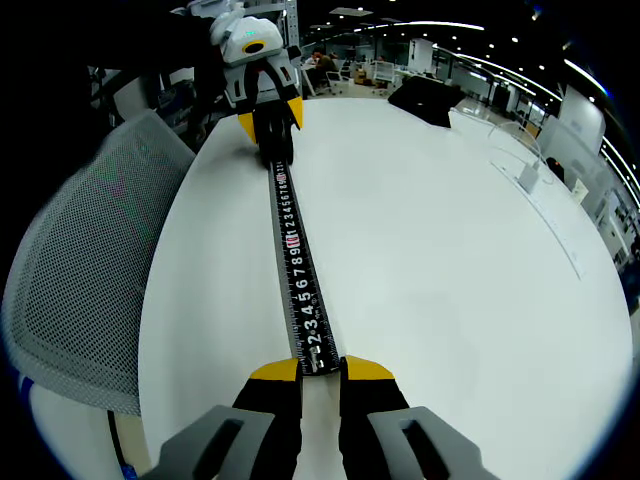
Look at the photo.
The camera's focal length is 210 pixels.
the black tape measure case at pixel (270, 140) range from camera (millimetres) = 246
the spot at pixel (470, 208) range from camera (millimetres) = 199
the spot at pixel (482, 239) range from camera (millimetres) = 174
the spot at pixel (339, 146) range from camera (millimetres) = 286
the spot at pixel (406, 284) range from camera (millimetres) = 154
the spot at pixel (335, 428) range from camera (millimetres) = 97
